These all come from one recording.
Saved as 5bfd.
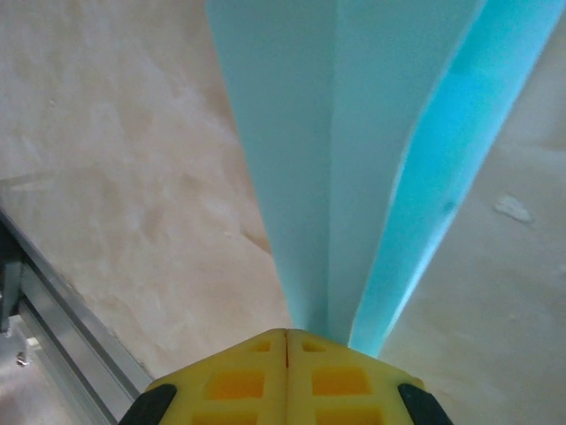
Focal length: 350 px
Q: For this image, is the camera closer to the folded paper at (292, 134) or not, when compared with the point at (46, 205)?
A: yep
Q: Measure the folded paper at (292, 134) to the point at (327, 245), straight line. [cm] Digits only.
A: 3.3
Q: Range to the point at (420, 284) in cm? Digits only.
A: 8.2
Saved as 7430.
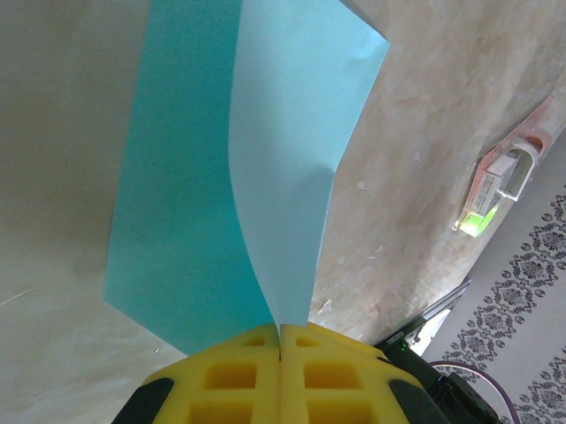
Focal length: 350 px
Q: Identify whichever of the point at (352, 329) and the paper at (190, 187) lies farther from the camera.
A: point at (352, 329)
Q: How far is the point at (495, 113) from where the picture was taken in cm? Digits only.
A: 26.6
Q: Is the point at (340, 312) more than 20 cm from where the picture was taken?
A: yep
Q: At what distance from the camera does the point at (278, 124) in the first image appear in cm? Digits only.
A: 10.2
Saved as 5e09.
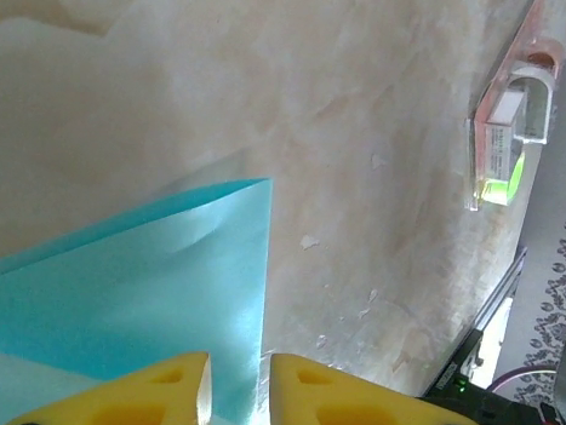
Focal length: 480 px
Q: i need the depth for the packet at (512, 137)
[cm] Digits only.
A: 31.1
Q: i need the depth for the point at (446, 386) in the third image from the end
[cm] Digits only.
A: 8.1
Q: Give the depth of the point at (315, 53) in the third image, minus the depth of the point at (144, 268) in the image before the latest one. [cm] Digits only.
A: 3.4
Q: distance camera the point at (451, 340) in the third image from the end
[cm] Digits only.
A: 7.9
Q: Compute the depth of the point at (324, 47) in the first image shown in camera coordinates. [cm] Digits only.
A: 9.1
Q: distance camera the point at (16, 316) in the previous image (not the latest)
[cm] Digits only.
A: 9.3
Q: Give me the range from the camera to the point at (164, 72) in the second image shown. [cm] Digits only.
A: 8.4
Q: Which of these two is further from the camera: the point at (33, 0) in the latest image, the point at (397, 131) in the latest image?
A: point at (397, 131) in the latest image
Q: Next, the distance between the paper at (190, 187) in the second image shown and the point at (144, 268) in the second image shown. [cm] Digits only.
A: 3.0
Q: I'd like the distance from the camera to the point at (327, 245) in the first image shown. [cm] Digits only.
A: 9.6
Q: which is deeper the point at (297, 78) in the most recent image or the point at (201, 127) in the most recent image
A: point at (297, 78) in the most recent image
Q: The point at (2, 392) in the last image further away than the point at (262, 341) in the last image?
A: nope
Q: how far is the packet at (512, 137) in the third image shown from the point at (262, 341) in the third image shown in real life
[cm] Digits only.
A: 23.0
